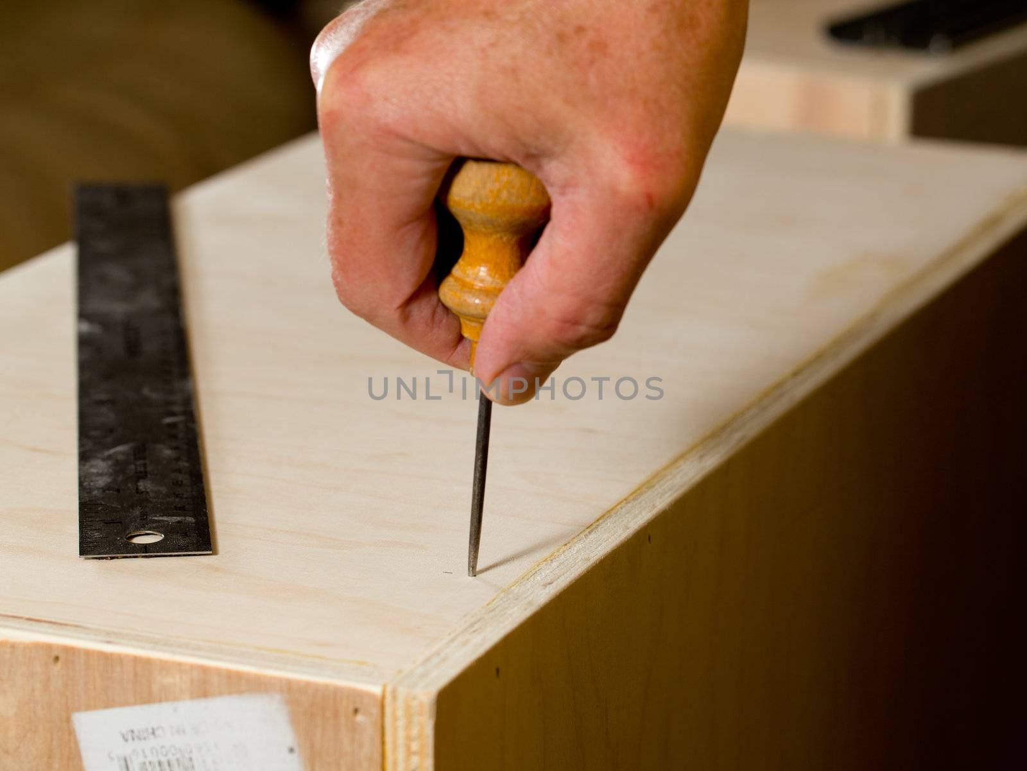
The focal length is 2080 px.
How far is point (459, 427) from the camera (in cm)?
59.0
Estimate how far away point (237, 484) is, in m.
0.550
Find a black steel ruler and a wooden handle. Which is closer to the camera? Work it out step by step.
Black steel ruler: at (133, 382), depth ≈ 62.1 cm
Wooden handle: at (490, 236), depth ≈ 45.7 cm
Compare the depths: 45.7 < 62.1
Closer: wooden handle
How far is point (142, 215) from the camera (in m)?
0.801
